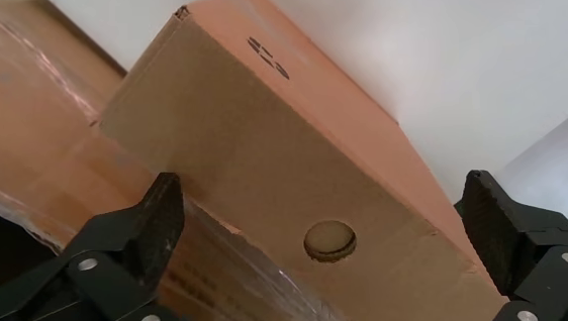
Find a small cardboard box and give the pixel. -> <294, 186>
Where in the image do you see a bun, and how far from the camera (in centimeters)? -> Not in view
